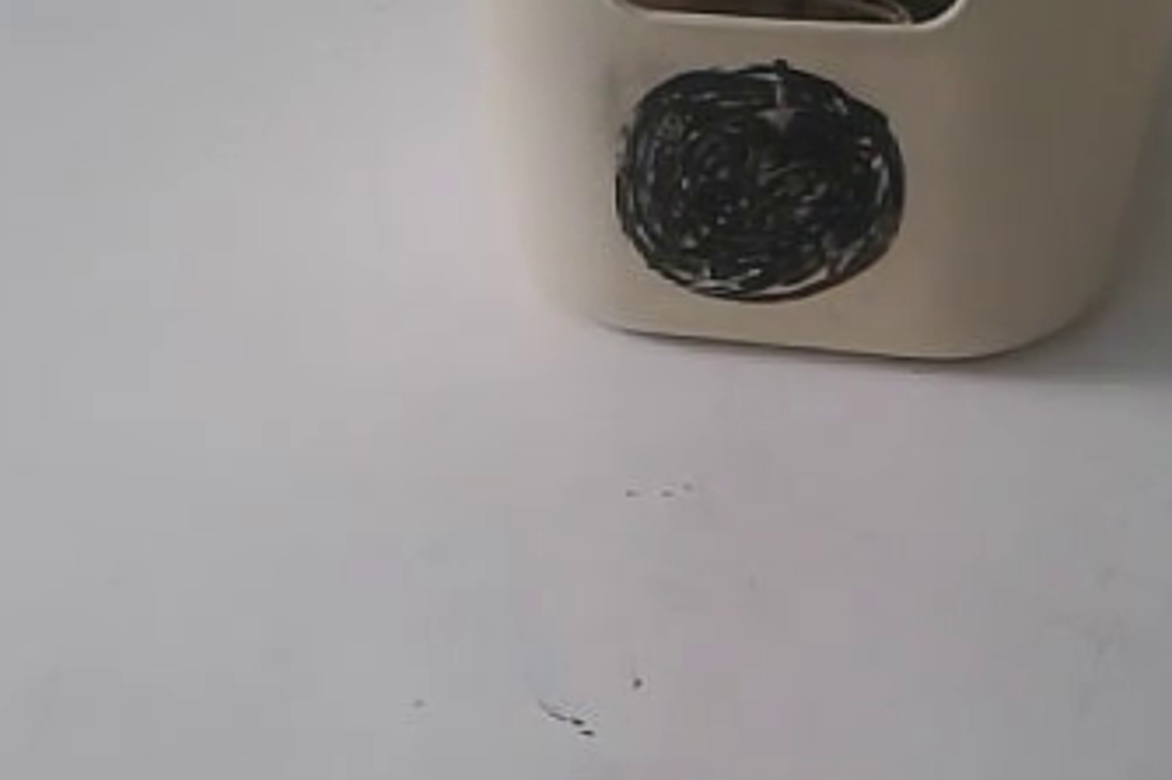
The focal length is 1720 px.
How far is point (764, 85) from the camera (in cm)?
37.4
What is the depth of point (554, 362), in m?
0.431
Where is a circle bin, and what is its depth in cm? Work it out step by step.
Location: (893, 190)
Opposite edges: (477, 24), (1166, 24)
Size in the image = 1166 - 477 = 689 px
Actual size ≈ 15.1 cm
Depth = focal length × actual size / size in the image = 1720 × 15.1 / 689 = 37.7 cm
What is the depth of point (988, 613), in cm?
35.2
